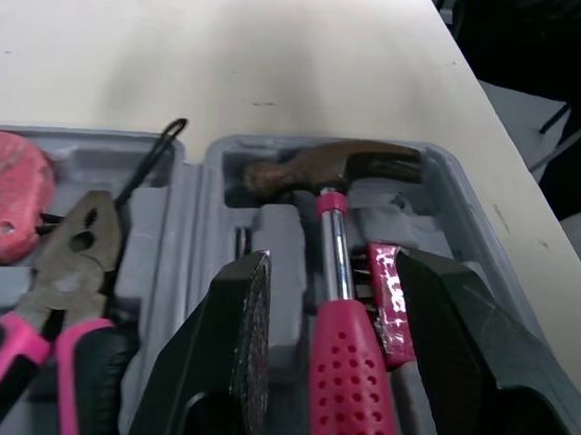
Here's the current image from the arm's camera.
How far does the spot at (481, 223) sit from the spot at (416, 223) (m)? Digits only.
0.03
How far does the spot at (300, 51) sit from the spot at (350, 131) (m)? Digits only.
0.10
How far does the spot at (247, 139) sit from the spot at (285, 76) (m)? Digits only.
0.10
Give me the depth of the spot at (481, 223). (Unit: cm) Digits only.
17
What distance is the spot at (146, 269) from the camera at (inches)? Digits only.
6
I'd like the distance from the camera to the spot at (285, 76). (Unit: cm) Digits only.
28
